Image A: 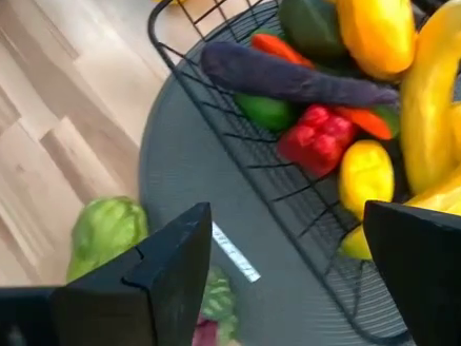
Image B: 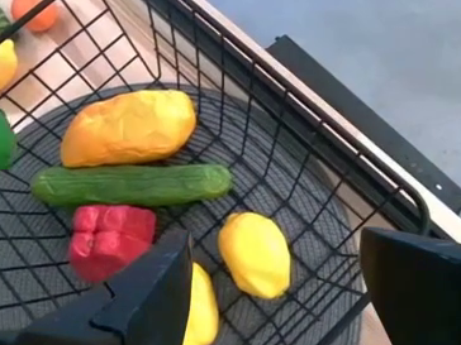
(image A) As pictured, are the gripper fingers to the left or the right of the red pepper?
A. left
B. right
A
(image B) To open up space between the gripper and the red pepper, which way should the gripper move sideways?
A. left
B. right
B
